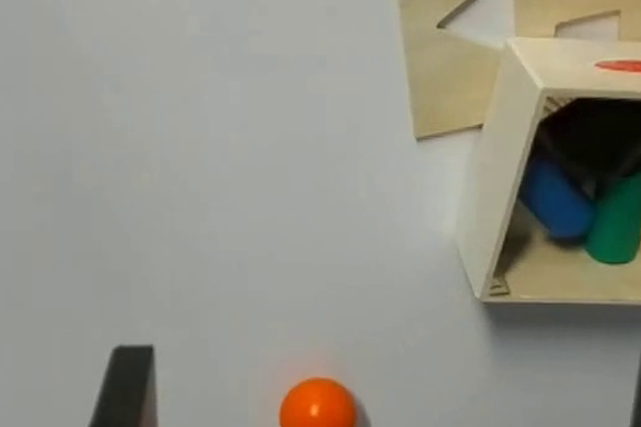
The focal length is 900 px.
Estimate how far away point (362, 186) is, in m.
0.523
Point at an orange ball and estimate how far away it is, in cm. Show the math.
Position in the image: (318, 417)
Edge pixels: (280, 415), (356, 415)
Apparent span = 356 − 280 = 76 px
Actual span ≈ 5.0 cm
Distance = focal length × actual span / apparent span = 900 × 5.0 / 76 = 59.2 cm
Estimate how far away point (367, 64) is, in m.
0.478
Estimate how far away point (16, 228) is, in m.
0.537
